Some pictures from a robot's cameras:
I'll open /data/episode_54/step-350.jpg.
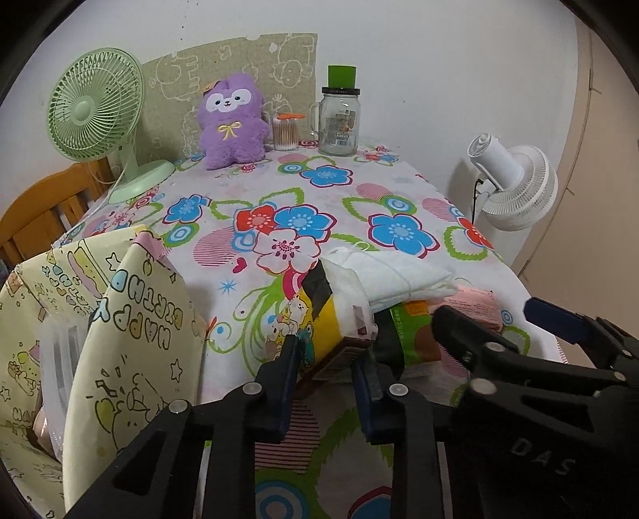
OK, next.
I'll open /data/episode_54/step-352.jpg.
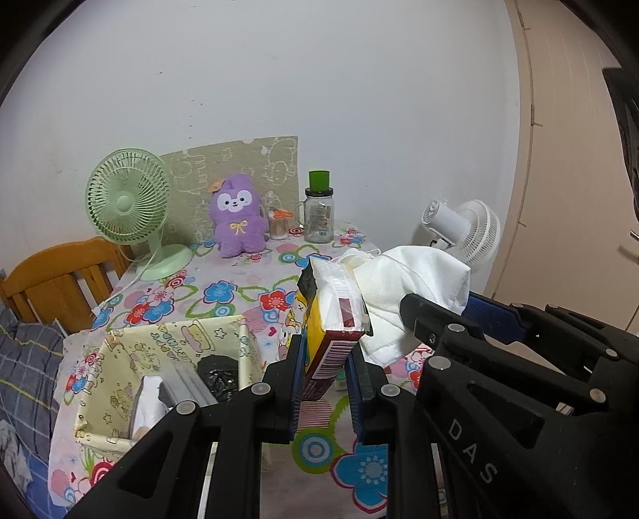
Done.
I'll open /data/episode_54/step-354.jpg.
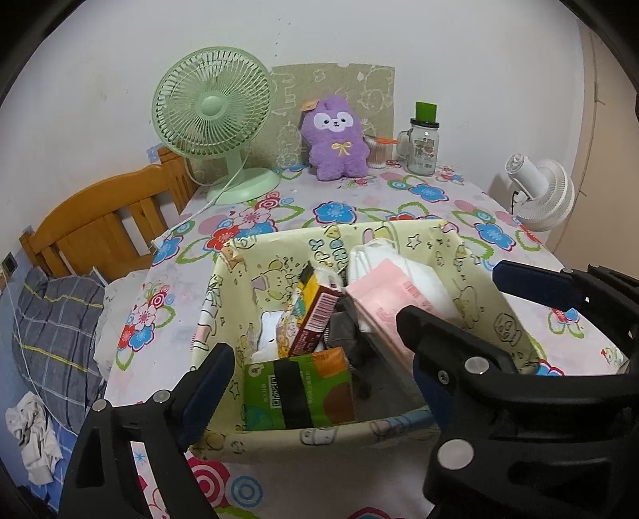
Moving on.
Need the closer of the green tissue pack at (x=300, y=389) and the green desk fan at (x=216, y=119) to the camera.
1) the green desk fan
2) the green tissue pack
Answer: 2) the green tissue pack
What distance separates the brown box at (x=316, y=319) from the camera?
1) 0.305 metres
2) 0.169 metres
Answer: 2) 0.169 metres
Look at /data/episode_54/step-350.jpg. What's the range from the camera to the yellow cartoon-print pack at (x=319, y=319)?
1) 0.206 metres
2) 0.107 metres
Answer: 2) 0.107 metres
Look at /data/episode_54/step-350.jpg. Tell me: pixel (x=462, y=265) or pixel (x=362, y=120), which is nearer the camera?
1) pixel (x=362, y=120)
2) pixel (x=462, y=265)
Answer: 2) pixel (x=462, y=265)
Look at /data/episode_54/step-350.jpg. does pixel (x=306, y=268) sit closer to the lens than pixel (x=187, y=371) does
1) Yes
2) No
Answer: 2) No
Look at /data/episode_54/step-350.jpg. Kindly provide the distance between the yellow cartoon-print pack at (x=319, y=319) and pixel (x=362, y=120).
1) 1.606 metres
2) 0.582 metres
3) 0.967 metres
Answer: 2) 0.582 metres
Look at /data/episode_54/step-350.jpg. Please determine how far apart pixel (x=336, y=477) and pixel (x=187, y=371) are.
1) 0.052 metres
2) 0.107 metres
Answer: 2) 0.107 metres
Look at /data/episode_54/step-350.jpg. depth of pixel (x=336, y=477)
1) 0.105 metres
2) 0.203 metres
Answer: 1) 0.105 metres
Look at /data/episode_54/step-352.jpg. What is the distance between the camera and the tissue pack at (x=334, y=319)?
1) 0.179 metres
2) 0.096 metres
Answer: 2) 0.096 metres
